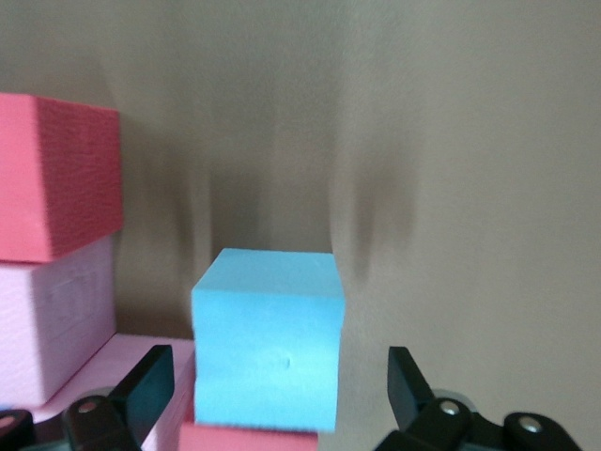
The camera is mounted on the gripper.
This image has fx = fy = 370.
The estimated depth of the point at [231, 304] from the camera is 0.136 m.
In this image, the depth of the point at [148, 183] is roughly 0.188 m.
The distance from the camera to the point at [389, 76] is 0.175 m.
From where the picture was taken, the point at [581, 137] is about 0.181 m away.
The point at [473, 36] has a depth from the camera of 0.171 m.
